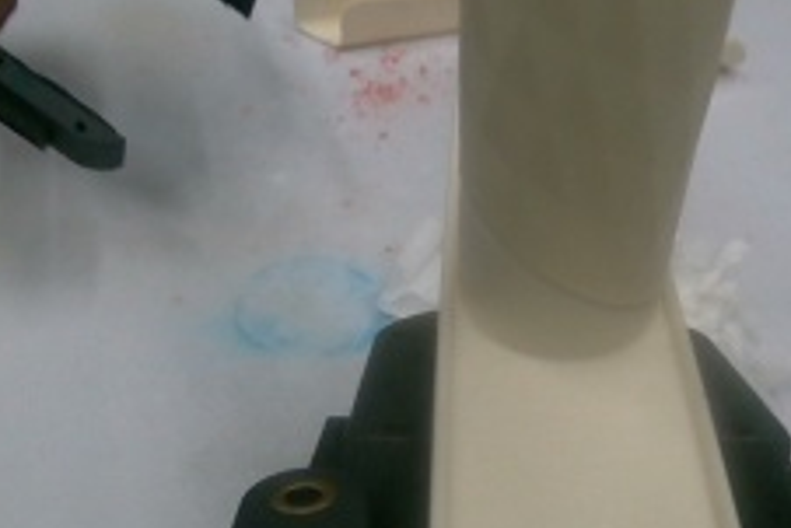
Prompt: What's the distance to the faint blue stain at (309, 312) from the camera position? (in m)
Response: 0.239 m

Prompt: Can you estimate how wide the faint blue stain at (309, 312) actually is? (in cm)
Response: 4.4 cm

